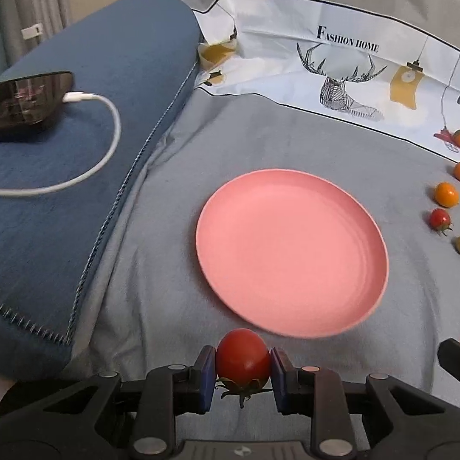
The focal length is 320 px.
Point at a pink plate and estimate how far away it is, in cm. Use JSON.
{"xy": [289, 251], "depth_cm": 32.1}
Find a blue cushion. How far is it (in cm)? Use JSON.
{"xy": [4, 272], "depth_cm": 15.4}
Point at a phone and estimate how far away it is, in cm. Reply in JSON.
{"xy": [13, 109], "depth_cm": 16.1}
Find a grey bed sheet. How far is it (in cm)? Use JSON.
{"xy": [159, 311], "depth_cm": 27.2}
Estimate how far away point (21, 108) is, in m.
0.163
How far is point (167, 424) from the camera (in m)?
0.068
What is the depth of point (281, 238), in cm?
32.7
